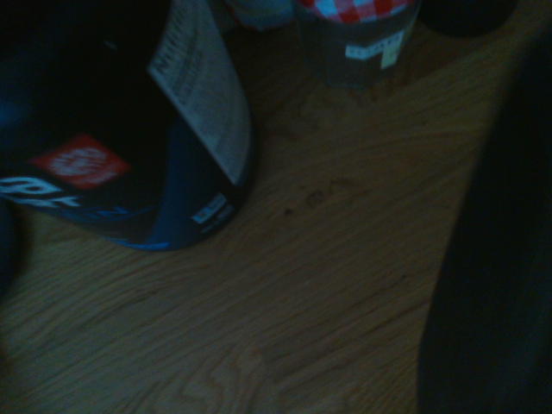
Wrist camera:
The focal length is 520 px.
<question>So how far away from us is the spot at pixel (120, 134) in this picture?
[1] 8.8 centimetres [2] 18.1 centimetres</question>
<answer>[2] 18.1 centimetres</answer>
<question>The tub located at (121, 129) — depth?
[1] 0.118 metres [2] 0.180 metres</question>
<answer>[2] 0.180 metres</answer>
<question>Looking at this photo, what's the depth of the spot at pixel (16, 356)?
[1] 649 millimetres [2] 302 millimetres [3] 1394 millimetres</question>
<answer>[2] 302 millimetres</answer>
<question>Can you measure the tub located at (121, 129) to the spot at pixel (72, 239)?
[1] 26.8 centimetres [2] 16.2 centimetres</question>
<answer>[2] 16.2 centimetres</answer>
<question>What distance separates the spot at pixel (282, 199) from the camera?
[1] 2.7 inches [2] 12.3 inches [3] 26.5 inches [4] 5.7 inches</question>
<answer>[2] 12.3 inches</answer>
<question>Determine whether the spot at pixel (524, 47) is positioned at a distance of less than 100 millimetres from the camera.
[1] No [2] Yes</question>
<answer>[1] No</answer>
